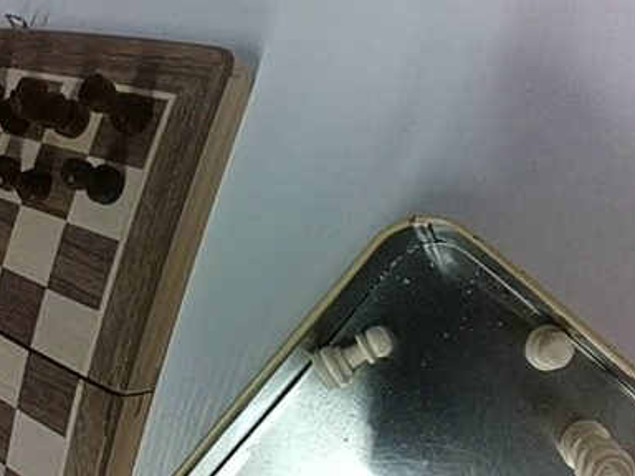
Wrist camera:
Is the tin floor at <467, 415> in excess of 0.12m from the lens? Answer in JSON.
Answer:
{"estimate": true}
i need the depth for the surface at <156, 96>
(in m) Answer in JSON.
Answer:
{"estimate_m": 0.223}
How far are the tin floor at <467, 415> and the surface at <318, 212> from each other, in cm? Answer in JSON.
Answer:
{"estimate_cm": 9.6}
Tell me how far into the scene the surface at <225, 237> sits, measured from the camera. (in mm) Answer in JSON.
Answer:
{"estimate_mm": 233}
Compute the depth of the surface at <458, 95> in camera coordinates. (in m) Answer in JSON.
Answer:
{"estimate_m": 0.216}
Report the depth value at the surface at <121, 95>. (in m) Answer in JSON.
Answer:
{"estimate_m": 0.215}
